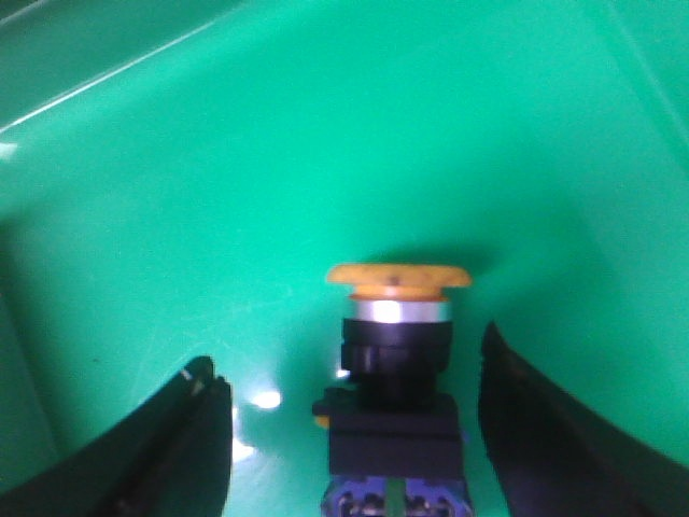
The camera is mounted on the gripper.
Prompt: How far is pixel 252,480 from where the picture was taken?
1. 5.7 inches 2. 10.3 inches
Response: 1

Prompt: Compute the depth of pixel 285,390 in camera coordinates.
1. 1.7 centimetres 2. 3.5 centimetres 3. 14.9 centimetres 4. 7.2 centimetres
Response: 3

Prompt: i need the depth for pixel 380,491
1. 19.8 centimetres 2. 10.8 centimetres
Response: 2

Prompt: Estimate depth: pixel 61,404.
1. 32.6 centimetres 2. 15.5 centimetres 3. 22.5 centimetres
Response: 2

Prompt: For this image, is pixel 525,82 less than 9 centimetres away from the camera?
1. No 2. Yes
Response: 1

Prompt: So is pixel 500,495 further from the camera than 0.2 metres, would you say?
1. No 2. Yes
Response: 1

